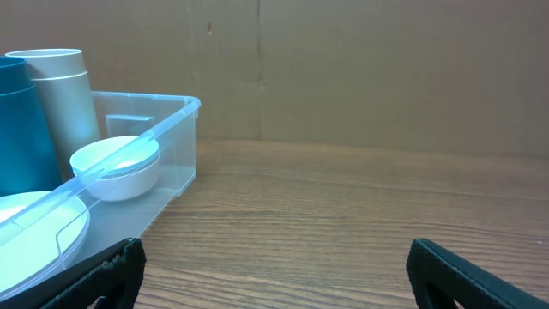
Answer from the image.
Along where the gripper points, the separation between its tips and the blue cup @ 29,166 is 0.255 m.
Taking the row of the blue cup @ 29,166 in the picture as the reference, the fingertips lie below it.
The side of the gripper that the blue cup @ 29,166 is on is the left.
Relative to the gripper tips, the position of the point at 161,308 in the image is lower.
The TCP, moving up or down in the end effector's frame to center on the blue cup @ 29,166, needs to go 0.098 m down.
